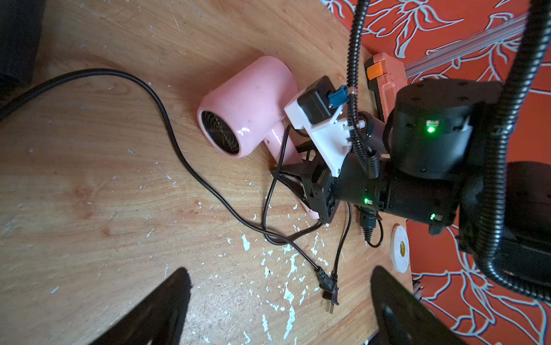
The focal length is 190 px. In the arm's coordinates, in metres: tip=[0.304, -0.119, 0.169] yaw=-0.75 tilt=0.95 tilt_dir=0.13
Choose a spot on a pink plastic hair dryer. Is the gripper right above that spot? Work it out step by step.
Pink plastic hair dryer: at (250, 98)
Going straight down, the gripper lands at: (185, 240)
Gap right in the picture ≈ 0.029 m
Gap up in the picture ≈ 0.135 m
Picture right, in the arm's axes = (cos(yaw), sin(yaw)) = (cos(-0.75), sin(-0.75)) = (0.732, -0.682)
Picture up, in the arm's axes = (-sin(yaw), cos(yaw)) = (0.682, 0.732)
Move = gap right × picture right + gap up × picture up = 0.029 × (0.732, -0.682) + 0.135 × (0.682, 0.732) = (0.113, 0.079) m
Target = tip + move = (0.304, -0.119) + (0.113, 0.079) = (0.417, -0.040) m
Distance to move = √(0.113² + 0.079²) = 0.138 m
Lined up (within 0.02 m)? 0.138 ≥ 0.02, so no
